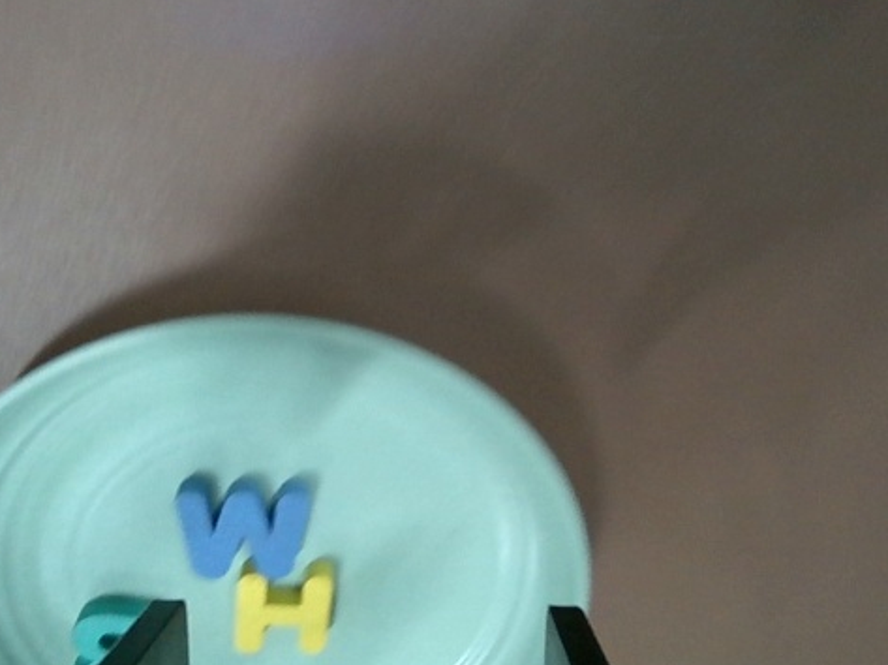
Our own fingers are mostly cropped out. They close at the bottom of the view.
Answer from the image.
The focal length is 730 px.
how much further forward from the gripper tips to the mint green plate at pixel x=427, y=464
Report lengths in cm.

6 centimetres

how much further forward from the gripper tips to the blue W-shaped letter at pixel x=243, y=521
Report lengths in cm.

5 centimetres

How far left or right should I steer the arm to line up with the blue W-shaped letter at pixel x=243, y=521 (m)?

0.04 metres to the left

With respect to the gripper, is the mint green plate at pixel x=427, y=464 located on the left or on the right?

right

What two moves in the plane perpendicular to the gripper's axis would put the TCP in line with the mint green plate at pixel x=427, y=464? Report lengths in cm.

1 centimetre to the right and 3 centimetres up

